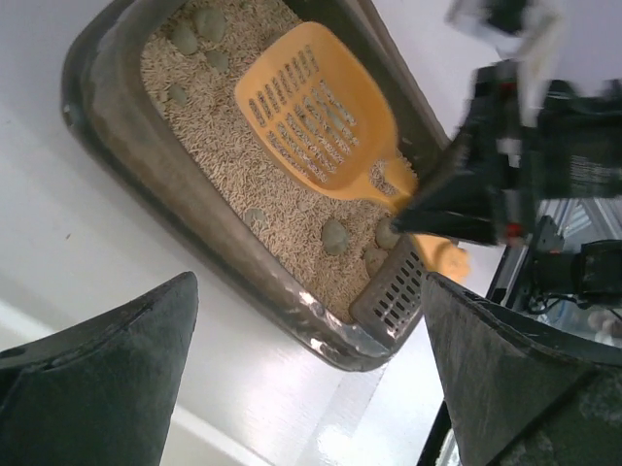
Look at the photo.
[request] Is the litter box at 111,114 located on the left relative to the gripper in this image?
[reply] yes
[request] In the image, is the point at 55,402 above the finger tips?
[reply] No.
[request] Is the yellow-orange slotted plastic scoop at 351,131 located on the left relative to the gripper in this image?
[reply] no
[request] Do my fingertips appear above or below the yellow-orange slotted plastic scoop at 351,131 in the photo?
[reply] The fingertips appear below the yellow-orange slotted plastic scoop at 351,131 in the photo.
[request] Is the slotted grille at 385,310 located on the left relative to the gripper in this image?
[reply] no
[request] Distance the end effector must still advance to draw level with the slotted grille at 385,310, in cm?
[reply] Along the gripper's pointing direction, the slotted grille at 385,310 lies ahead of the fingertips by 8.5cm.
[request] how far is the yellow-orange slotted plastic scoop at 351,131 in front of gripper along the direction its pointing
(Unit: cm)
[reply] In the pointing direction, the distance still to close between the jaws and the yellow-orange slotted plastic scoop at 351,131 is 16.1cm.
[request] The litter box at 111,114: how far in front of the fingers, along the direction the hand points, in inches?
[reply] Depth-wise, along the approach, the litter box at 111,114 lies in front of the fingers by 4.4in.
